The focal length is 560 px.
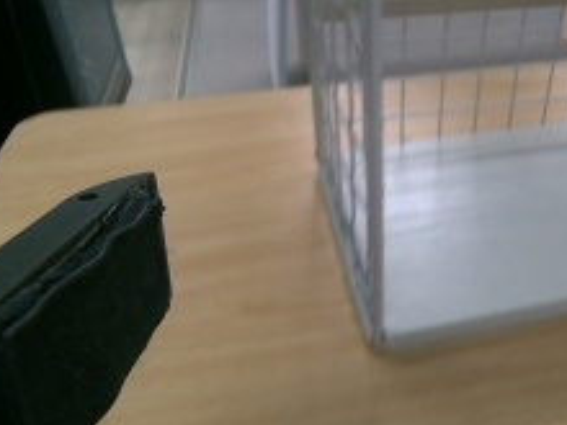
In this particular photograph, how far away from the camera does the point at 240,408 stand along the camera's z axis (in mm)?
269

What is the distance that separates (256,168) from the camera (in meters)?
0.433

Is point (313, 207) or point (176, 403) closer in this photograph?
point (176, 403)

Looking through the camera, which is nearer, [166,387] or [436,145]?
[166,387]

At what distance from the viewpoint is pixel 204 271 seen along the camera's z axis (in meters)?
0.346

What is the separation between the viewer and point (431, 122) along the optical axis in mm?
461

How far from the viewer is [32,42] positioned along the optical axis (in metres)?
1.217

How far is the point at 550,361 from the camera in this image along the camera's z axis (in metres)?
0.263

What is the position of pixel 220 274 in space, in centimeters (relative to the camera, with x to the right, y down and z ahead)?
(-3.5, 3.6, 34.3)

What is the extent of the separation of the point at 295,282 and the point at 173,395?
8.9 centimetres

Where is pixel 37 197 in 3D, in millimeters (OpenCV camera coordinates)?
(-169, -12, 429)

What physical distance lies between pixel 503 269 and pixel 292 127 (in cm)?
23.2

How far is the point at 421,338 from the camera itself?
282 millimetres

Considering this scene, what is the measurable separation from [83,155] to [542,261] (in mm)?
352

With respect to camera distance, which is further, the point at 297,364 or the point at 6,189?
the point at 6,189

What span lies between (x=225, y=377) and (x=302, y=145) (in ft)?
0.725

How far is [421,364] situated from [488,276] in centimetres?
6.9

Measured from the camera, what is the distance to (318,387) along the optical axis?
0.272 m

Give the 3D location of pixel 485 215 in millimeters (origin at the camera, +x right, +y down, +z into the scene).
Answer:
(132, 2, 349)

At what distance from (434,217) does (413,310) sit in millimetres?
83

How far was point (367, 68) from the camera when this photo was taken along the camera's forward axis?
0.635 ft
